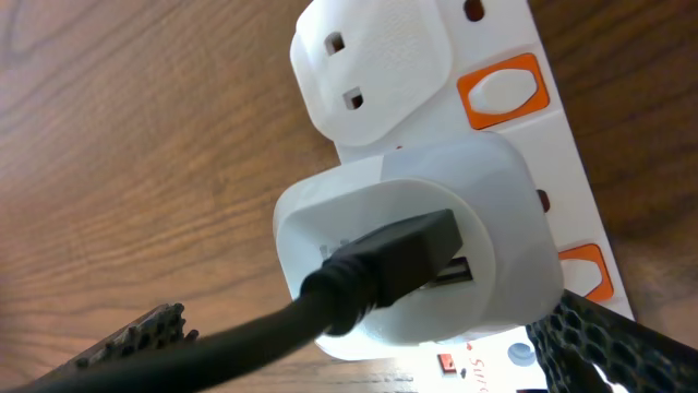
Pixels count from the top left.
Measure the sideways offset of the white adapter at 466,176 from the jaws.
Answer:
1 inch right.
